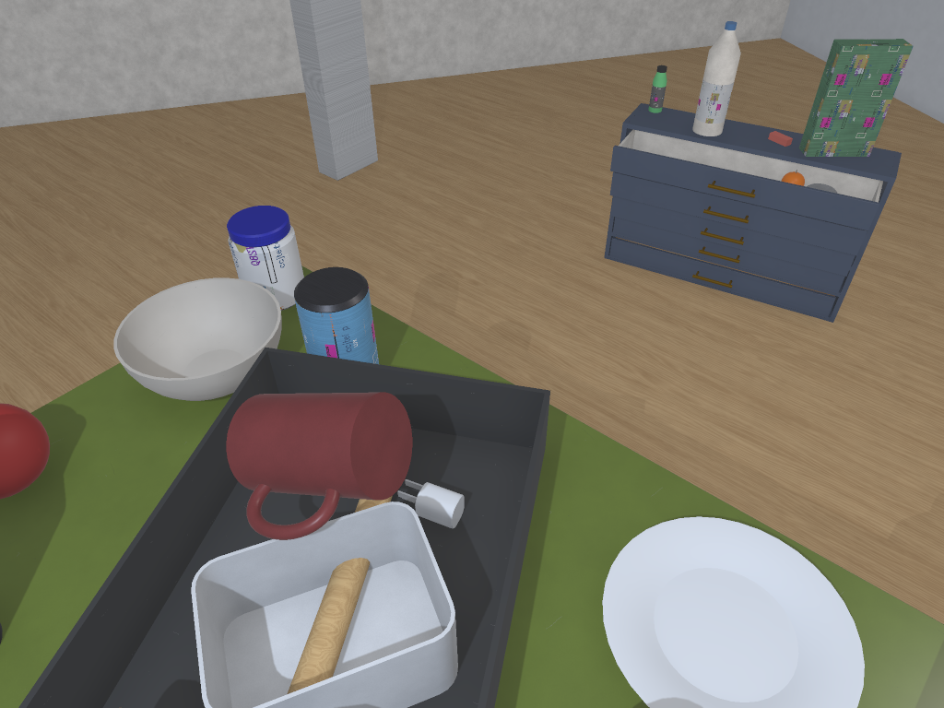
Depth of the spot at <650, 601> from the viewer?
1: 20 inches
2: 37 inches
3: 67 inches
1
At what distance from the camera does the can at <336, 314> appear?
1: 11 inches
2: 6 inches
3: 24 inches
3
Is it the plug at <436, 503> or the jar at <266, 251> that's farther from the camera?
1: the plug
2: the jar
2
